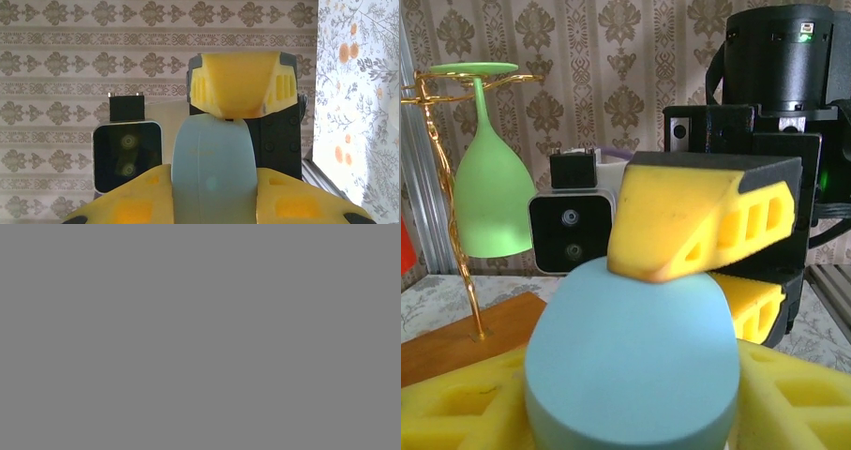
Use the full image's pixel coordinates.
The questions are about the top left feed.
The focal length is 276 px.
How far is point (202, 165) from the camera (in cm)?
8.4
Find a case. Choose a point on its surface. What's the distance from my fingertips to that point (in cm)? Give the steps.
Where the fingertips would meet: pixel (215, 182), depth ~ 9.3 cm
Case: pixel (213, 177), depth ~ 8.3 cm
Ahead = object depth - fingertip depth = 8.3 - 9.3 = -1.0 cm
Right of the fingertips ~ -0.1 cm
Down from the fingertips ~ -0.6 cm
Distance = sqrt(ahead**2 + right**2 + down**2) = sqrt((-1.0)**2 + (-0.1)**2 + (-0.6)**2) = 1.2 cm
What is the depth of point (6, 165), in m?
0.80
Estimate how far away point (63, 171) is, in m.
0.80
